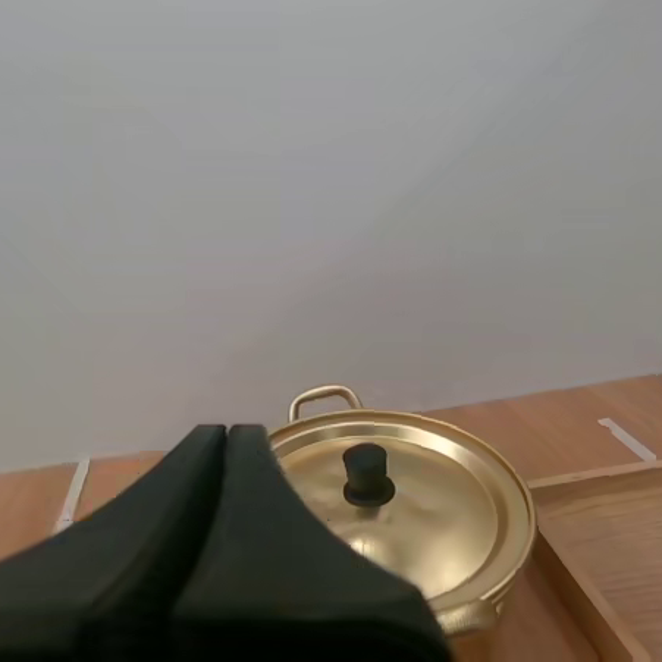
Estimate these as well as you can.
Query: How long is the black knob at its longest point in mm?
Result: 32
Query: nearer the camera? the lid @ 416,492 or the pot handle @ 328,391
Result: lid
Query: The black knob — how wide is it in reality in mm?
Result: 21
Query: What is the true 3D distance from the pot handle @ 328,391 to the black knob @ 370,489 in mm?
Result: 110
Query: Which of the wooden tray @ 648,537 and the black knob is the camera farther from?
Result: wooden tray
